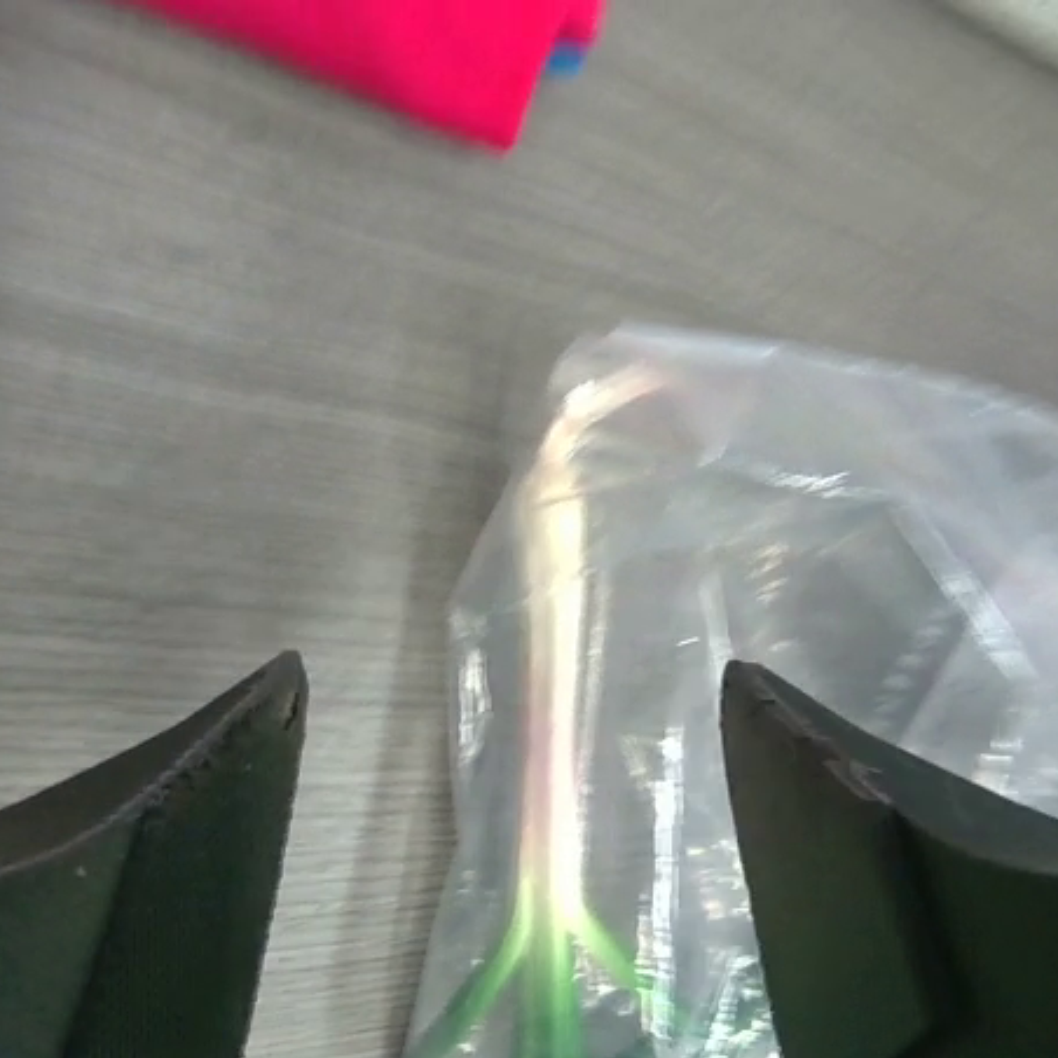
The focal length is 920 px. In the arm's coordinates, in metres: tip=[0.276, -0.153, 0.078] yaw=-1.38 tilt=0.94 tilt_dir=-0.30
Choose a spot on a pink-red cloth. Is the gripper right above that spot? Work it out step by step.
Pink-red cloth: at (455, 64)
Spot straight below the gripper: (366, 628)
Offset right in the picture ≈ 0.008 m
Offset up in the picture ≈ 0.111 m
Picture right, in the arm's axes = (cos(yaw), sin(yaw)) = (cos(-1.38), sin(-1.38)) = (0.190, -0.982)
Picture up, in the arm's axes = (-sin(yaw), cos(yaw)) = (0.982, 0.190)
Move = offset right × picture right + offset up × picture up = 0.008 × (0.190, -0.982) + 0.111 × (0.982, 0.190) = (0.111, 0.013) m
Goal = tip + move = (0.276, -0.153) + (0.111, 0.013) = (0.387, -0.140) m
Length of the move = √(0.111² + 0.013²) = 0.112 m
Lined up (within 0.02 m)? 0.112 ≥ 0.02, so no
